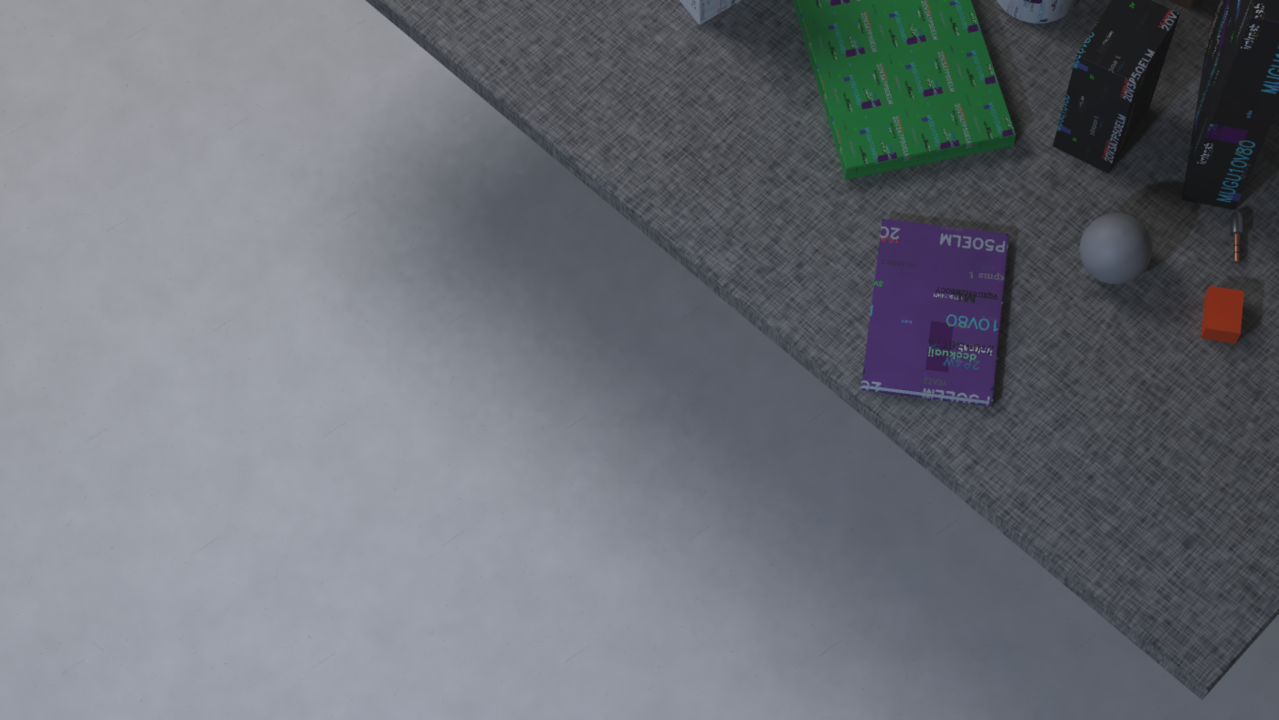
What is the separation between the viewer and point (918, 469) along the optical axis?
2.71 meters

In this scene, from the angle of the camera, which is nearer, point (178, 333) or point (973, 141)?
point (973, 141)

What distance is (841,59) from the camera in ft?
7.12

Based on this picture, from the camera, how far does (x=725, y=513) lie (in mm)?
2692

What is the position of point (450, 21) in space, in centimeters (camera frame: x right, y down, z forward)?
(-19.2, -34.4, 223.3)

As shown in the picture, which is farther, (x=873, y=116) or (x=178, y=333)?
(x=178, y=333)

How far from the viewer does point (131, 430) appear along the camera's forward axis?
2767 millimetres

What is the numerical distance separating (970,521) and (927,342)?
67.9cm

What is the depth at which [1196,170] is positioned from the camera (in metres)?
2.06

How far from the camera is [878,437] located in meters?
2.73

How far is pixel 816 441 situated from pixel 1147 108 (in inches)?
28.63

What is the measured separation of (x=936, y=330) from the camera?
2050 millimetres

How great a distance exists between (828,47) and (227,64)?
1.12 metres

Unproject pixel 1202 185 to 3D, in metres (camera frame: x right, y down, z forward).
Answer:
(0.533, -0.166, 2.082)

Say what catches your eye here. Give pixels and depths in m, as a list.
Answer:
- book (935,312): 2.058 m
- box (1115,80): 2.000 m

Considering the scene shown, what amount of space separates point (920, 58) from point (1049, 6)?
13.9cm

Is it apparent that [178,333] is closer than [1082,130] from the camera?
No

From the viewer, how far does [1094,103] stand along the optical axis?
2.05 metres
